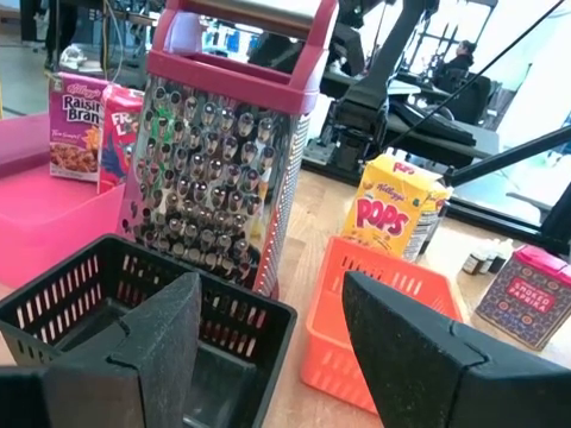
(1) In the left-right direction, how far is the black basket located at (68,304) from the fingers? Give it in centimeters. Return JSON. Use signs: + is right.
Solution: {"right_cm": -12.4}
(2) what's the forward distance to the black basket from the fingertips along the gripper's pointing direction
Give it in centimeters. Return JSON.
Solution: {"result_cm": 13.0}
